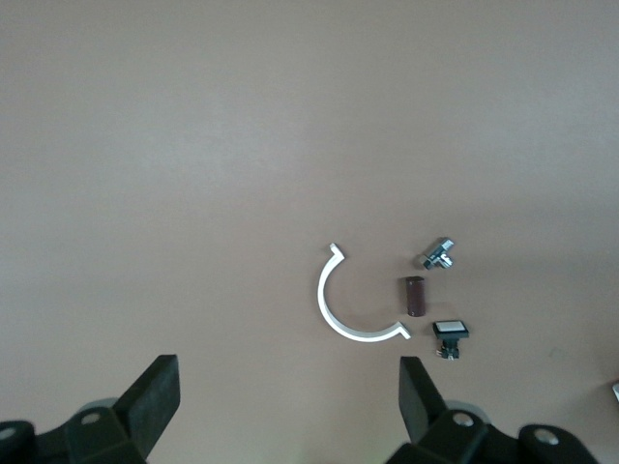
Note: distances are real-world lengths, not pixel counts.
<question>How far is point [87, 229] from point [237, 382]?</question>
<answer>37.9cm</answer>
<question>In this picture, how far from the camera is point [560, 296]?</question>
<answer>60.9cm</answer>
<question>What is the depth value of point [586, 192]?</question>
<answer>58.0cm</answer>
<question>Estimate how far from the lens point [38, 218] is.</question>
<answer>65.4cm</answer>
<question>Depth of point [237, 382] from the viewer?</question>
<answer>67.7cm</answer>
